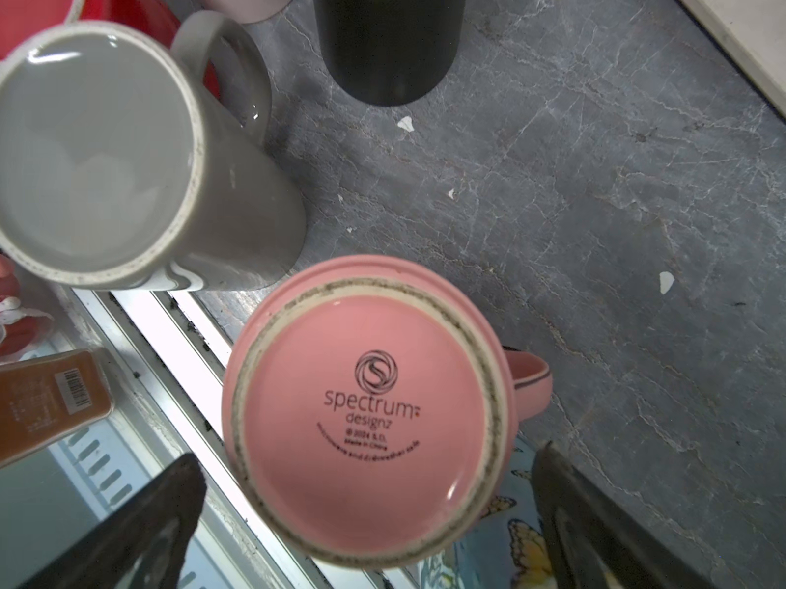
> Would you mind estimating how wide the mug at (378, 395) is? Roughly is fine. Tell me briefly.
Maybe 0.07 m.
